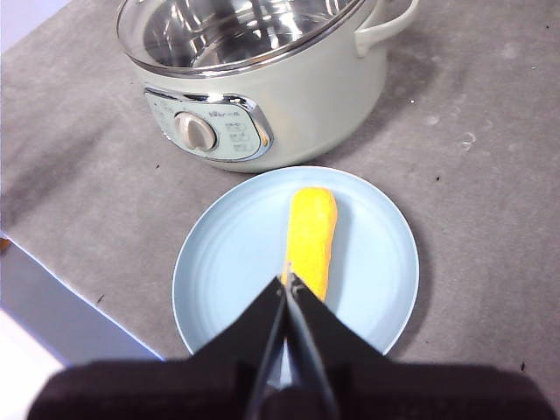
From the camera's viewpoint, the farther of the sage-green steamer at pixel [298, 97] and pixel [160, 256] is pixel [160, 256].
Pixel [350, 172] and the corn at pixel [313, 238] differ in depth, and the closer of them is the corn at pixel [313, 238].
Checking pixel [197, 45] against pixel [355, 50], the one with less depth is pixel [355, 50].
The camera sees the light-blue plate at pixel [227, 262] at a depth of 35.7 cm.
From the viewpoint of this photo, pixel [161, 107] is 34.5 cm away.
